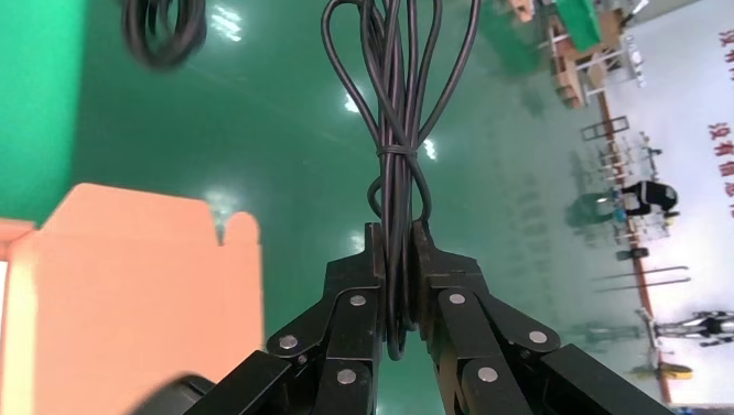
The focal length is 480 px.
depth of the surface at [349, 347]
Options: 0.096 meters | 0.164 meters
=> 0.096 meters
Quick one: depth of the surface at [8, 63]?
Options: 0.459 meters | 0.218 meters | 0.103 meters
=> 0.459 meters
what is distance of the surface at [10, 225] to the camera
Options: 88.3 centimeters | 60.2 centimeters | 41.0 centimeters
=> 41.0 centimeters
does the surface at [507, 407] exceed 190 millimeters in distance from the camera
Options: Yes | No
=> No
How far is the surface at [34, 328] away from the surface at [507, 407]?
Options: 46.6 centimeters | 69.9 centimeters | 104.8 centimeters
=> 46.6 centimeters
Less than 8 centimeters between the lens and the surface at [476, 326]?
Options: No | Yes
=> No
